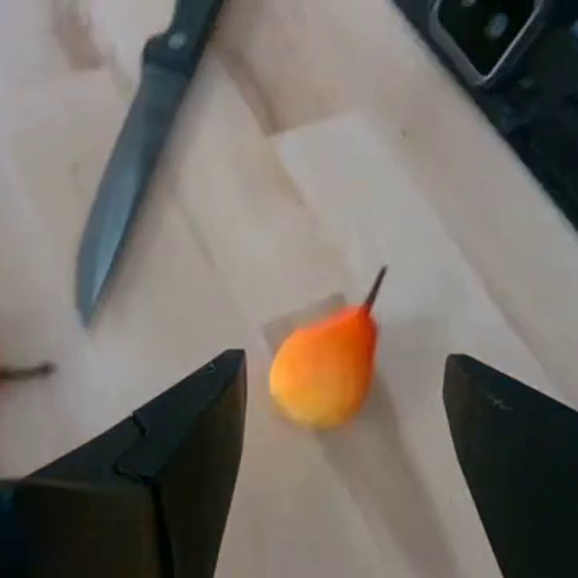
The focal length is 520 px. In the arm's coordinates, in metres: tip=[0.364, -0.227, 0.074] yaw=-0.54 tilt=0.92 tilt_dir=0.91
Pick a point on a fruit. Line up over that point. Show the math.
Fruit: at (321, 370)
Spot straight below the gripper: (304, 458)
Offset right in the image: about 0.002 m
Offset up in the image: about 0.019 m
Image right, in the arm's axes = (cos(yaw), sin(yaw)) = (cos(-0.54), sin(-0.54)) = (0.858, -0.514)
Image up, in the arm's axes = (-sin(yaw), cos(yaw)) = (0.514, 0.858)
Move = offset right * image right + offset up * image up = 0.002 * (0.858, -0.514) + 0.019 * (0.514, 0.858) = (0.011, 0.015) m
Goal = tip + move = (0.364, -0.227) + (0.011, 0.015) = (0.375, -0.212) m
Length of the move = sqrt(0.011^2 + 0.015^2) = 0.019 m
Lined up before the move (within 0.02 m)? 0.019 < 0.02, so yes
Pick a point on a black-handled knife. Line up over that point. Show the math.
Black-handled knife: at (172, 53)
Spot straight below the gripper: (304, 458)
Offset right in the image: about -0.056 m
Offset up in the image: about 0.148 m
Image right, in the arm's axes = (cos(yaw), sin(yaw)) = (cos(-0.54), sin(-0.54)) = (0.858, -0.514)
Image up, in the arm's axes = (-sin(yaw), cos(yaw)) = (0.514, 0.858)
Move = offset right * image right + offset up * image up = -0.056 * (0.858, -0.514) + 0.148 * (0.514, 0.858) = (0.028, 0.156) m
Goal = tip + move = (0.364, -0.227) + (0.028, 0.156) = (0.392, -0.071) m
Length of the move = sqrt(0.028^2 + 0.156^2) = 0.158 m
Lined up before the move (within 0.02 m)? 0.158 >= 0.02, so no
